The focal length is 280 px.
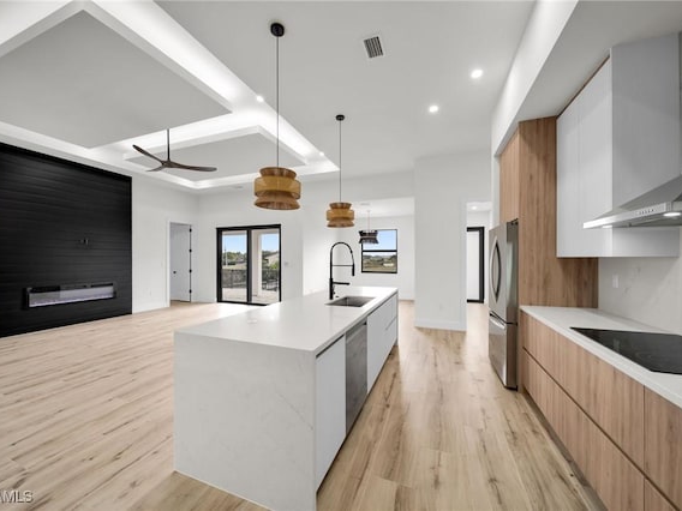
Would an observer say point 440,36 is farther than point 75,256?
No

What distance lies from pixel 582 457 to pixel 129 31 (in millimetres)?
4182

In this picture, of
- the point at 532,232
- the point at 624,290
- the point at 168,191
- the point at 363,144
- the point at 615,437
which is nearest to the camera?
the point at 615,437

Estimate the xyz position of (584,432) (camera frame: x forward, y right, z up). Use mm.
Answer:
(1544, 1322, -965)

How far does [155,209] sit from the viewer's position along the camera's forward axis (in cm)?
656

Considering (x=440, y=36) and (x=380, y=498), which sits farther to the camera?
(x=440, y=36)

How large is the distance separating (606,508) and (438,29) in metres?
3.13

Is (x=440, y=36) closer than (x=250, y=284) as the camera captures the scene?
Yes

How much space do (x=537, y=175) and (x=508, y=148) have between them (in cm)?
62

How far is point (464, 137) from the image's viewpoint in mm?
4190

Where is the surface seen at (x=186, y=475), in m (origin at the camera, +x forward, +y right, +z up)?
(1.57, -0.90, -1.28)

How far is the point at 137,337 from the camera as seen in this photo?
4.25 meters

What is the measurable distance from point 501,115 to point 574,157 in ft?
3.73

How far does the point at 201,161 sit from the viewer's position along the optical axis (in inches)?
195

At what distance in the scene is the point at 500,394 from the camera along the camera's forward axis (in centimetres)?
261

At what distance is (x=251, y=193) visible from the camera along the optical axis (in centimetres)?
716

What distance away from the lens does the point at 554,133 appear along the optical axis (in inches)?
100

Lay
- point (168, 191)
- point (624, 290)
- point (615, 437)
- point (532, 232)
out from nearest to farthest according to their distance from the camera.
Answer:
point (615, 437) → point (624, 290) → point (532, 232) → point (168, 191)

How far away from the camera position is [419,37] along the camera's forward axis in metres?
2.25

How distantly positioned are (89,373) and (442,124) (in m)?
5.18

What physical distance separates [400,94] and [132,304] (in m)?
6.72

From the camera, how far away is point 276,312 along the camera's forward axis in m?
2.17

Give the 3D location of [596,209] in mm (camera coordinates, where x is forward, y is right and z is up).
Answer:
(1903, 1709, 313)
